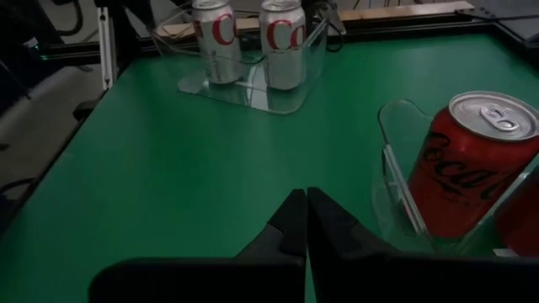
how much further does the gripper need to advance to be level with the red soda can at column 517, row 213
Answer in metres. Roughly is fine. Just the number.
0.10
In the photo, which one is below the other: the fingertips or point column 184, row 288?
point column 184, row 288
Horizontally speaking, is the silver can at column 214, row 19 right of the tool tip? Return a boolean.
false
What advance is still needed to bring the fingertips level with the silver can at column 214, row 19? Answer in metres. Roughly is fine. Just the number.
0.32
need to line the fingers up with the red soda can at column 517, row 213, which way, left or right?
right
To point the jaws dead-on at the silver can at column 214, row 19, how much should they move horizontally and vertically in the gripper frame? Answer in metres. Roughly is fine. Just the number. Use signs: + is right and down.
[-0.09, -0.10]
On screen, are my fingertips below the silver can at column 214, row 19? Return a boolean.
true
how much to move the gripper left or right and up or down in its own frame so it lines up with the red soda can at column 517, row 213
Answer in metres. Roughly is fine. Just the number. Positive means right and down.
[0.19, 0.07]
